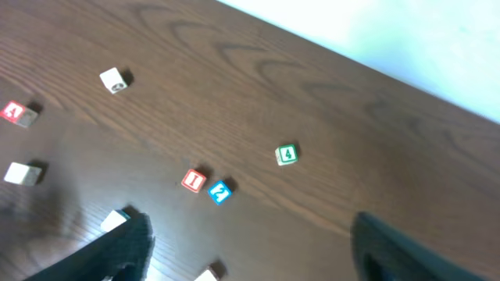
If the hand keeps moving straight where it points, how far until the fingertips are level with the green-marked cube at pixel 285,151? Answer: 13.0 inches
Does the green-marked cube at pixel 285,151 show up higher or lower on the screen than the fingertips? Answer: higher
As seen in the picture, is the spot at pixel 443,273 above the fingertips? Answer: no
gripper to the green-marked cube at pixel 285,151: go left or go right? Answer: right
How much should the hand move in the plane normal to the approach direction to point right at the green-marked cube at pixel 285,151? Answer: right: 2.5 inches / down: 5.4 inches
